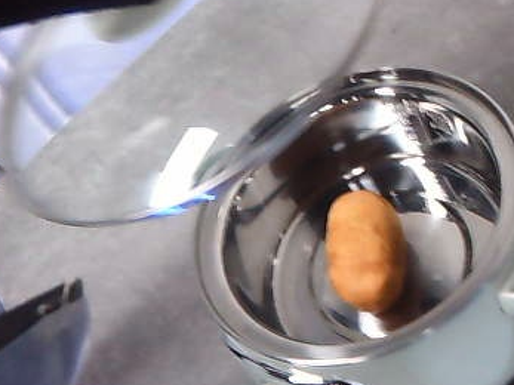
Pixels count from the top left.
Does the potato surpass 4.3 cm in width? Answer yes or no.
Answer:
Yes.
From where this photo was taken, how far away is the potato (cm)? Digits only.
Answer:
45.7
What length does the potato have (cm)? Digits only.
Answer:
8.7
